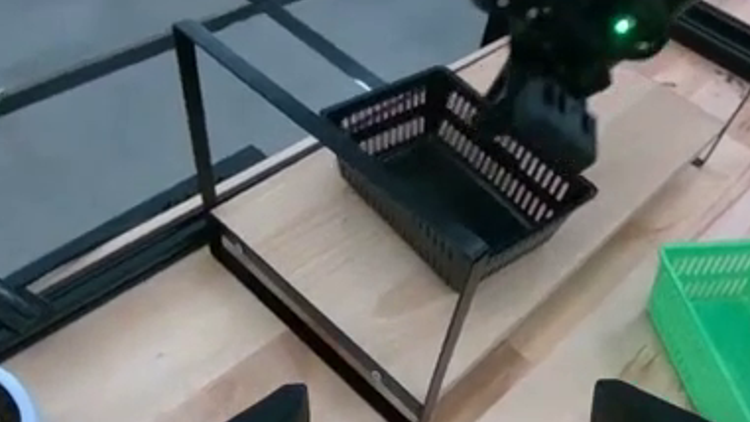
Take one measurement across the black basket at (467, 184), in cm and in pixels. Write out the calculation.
Physical span ≈ 15.6 cm
Edges: (379, 91), (532, 248)
Span in the image = √((532 − 379)² + (248 − 91)²) = 219 px
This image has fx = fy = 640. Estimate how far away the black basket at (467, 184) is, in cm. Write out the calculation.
Distance = focal length × physical span / span in the image = 640 × 15.6 / 219 = 45.6 cm
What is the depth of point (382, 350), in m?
0.384
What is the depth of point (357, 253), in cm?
42.7
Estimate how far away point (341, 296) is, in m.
0.404
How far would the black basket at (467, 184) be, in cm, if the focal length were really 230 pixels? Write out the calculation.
Distance = focal length × physical span / span in the image = 230 × 15.6 / 219 = 16.4 cm
